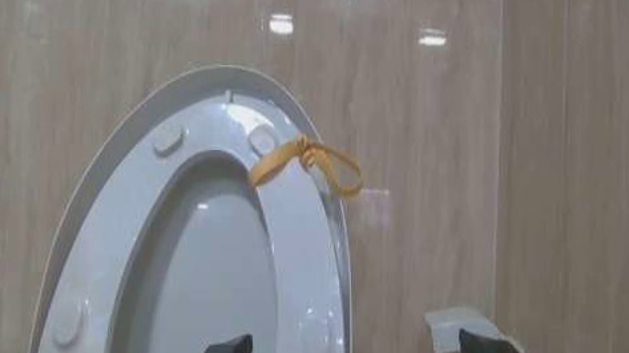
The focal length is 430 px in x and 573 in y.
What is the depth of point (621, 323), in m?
0.373
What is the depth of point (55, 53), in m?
0.735
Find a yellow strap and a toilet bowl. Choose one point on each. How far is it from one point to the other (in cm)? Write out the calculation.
Yellow strap: at (313, 154), depth ≈ 54.9 cm
Toilet bowl: at (176, 258), depth ≈ 58.1 cm
Gap across the image ≈ 21.3 cm
Depth gap = 58.1 − 54.9 = 3.2 cm
Total distance = √(gap across the image² + depth gap²) = √(21.3² + 3.2²) = 21.5 cm
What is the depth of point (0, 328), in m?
0.684
